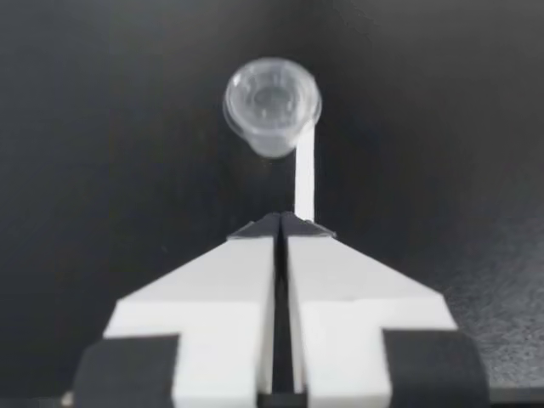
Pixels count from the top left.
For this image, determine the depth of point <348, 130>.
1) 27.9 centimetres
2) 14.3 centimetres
1
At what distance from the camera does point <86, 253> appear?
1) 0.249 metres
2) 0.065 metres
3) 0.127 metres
1
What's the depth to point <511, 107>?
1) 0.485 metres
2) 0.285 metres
2
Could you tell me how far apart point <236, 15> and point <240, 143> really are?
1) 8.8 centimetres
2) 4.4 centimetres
1
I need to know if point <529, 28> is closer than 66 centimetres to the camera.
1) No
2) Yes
2
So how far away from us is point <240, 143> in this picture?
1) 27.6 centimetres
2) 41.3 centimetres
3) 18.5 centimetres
1
